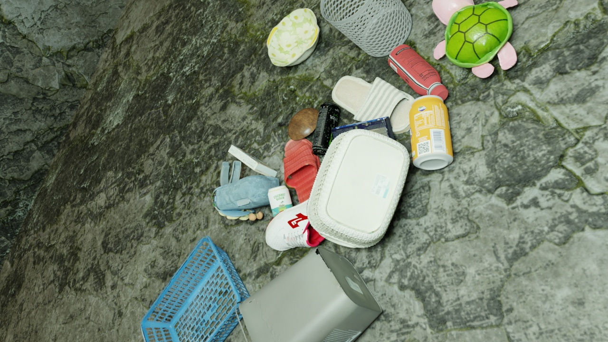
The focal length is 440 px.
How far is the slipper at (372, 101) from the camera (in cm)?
105.7
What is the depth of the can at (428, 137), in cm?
90.3
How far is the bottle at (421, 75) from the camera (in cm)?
97.7
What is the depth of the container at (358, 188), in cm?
89.3
